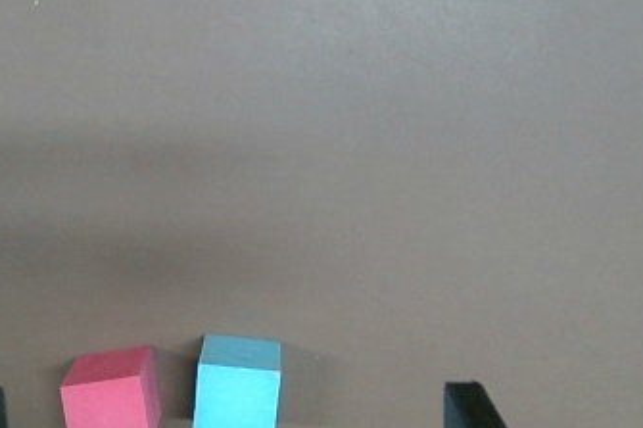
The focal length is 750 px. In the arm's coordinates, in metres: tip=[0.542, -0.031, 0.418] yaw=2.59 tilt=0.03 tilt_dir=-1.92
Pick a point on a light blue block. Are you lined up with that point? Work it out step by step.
Light blue block: pixel (240, 369)
Where the gripper would land: (261, 152)
Offset right in the picture ≈ -0.016 m
Offset up in the picture ≈ -0.154 m
Picture right, in the arm's axes = (cos(yaw), sin(yaw)) = (cos(2.59), sin(2.59)) = (-0.852, 0.524)
Picture up, in the arm's axes = (-sin(yaw), cos(yaw)) = (-0.524, -0.852)
Move = offset right × picture right + offset up × picture up = -0.016 × (-0.852, 0.524) + (-0.154) × (-0.524, -0.852) = (0.094, 0.123) m
New position = tip + move = (0.542, -0.031) + (0.094, 0.123) = (0.636, 0.092) m
Distance to move = √(0.094² + 0.123²) = 0.155 m
Lined up (within 0.02 m)? 0.155 ≥ 0.02, so no
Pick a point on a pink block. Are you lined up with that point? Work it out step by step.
Pink block: pixel (108, 394)
Where the gripper would land: (261, 152)
Offset right in the picture ≈ -0.113 m
Offset up in the picture ≈ -0.171 m
Picture right, in the arm's axes = (cos(yaw), sin(yaw)) = (cos(2.59), sin(2.59)) = (-0.852, 0.524)
Picture up, in the arm's axes = (-sin(yaw), cos(yaw)) = (-0.524, -0.852)
Move = offset right × picture right + offset up × picture up = -0.113 × (-0.852, 0.524) + (-0.171) × (-0.524, -0.852) = (0.186, 0.086) m
New position = tip + move = (0.542, -0.031) + (0.186, 0.086) = (0.728, 0.055) m
Distance to move = √(0.186² + 0.086²) = 0.205 m
Lined up (within 0.02 m)? 0.205 ≥ 0.02, so no
